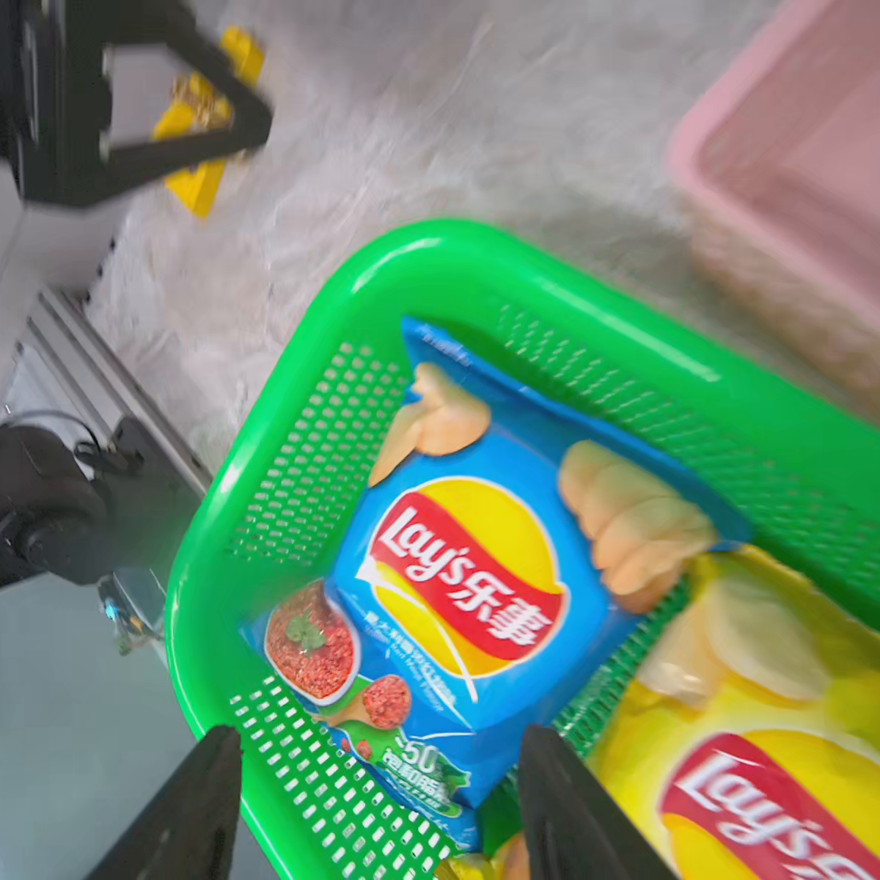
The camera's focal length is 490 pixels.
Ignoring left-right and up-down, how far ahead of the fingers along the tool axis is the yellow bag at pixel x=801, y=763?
37 millimetres

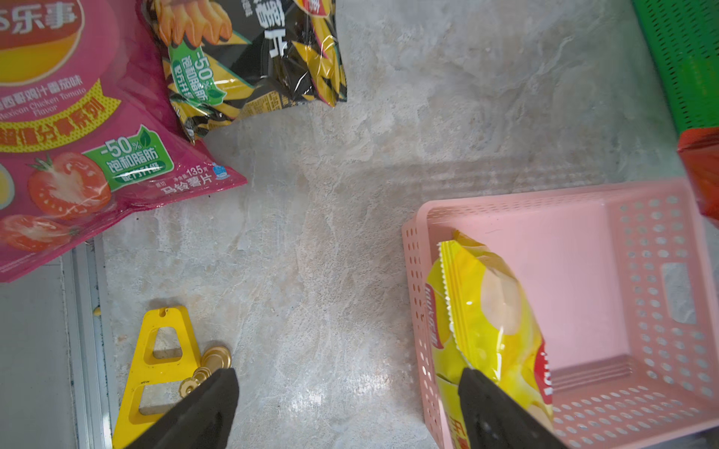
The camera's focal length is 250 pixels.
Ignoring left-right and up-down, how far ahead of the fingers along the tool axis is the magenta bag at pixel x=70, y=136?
152 millimetres

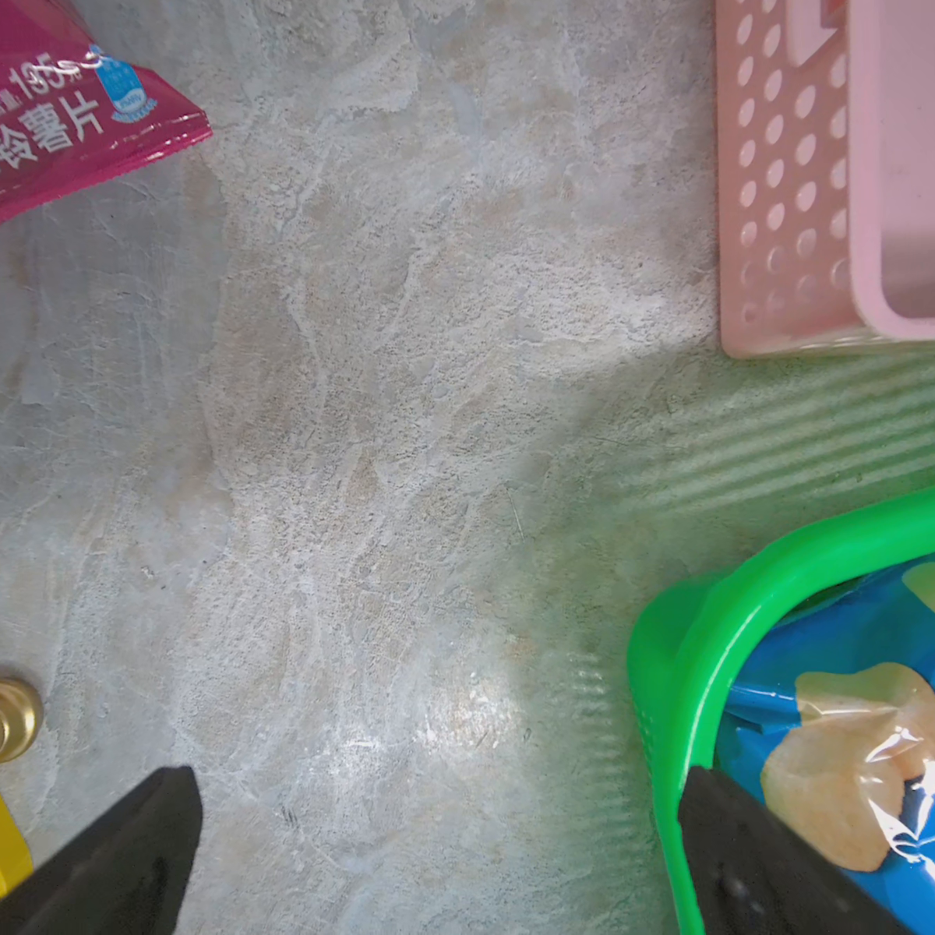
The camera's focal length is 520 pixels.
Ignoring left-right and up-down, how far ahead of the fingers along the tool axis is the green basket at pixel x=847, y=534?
60 millimetres

